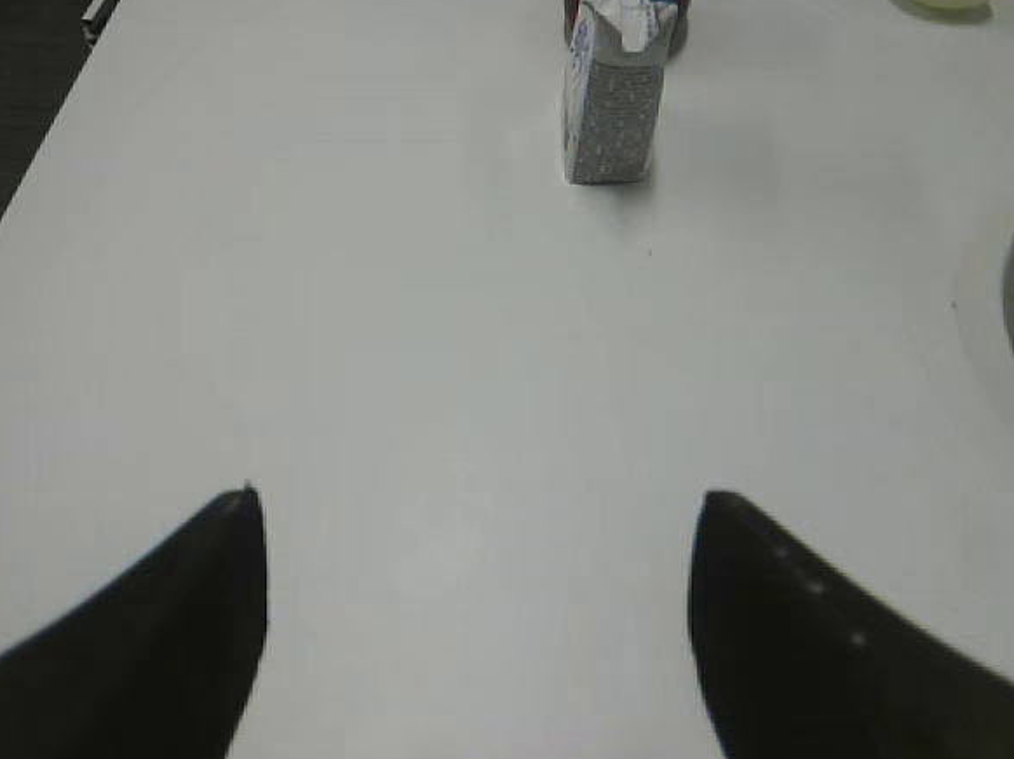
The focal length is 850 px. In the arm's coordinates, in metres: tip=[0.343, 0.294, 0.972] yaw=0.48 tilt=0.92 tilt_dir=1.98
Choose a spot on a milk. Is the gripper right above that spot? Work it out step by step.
Milk: pixel (610, 87)
Spot straight below the gripper: (413, 732)
Offset right in the image ≈ 0.073 m
Offset up in the image ≈ 0.250 m
Image right, in the arm's axes = (cos(yaw), sin(yaw)) = (cos(0.48), sin(0.48)) = (0.887, 0.462)
Image up, in the arm's axes = (-sin(yaw), cos(yaw)) = (-0.462, 0.887)
Move = offset right × image right + offset up × image up = 0.073 × (0.887, 0.462) + 0.250 × (-0.462, 0.887) = (-0.051, 0.255) m
Goal = tip + move = (0.343, 0.294) + (-0.051, 0.255) = (0.292, 0.549) m
Length of the move = √((-0.051)² + 0.255²) = 0.260 m
Lined up (within 0.02 m)? 0.260 ≥ 0.02, so no
